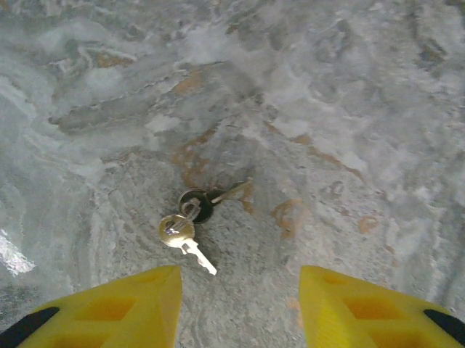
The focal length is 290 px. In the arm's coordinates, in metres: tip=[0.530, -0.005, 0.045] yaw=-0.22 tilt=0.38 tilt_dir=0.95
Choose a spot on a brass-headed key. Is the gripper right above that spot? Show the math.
Brass-headed key: pixel (178, 230)
Spot straight below the gripper: (231, 255)
Offset right in the image ≈ -0.021 m
Offset up in the image ≈ 0.012 m
Image right, in the arm's axes = (cos(yaw), sin(yaw)) = (cos(-0.22), sin(-0.22)) = (0.976, -0.218)
Image up, in the arm's axes = (-sin(yaw), cos(yaw)) = (0.218, 0.976)
Move = offset right × image right + offset up × image up = -0.021 × (0.976, -0.218) + 0.012 × (0.218, 0.976) = (-0.018, 0.016) m
New position = tip + move = (0.530, -0.005) + (-0.018, 0.016) = (0.512, 0.011) m
Distance to move = √((-0.018)² + 0.016²) = 0.024 m
Lined up (within 0.02 m)? 0.024 ≥ 0.02, so no
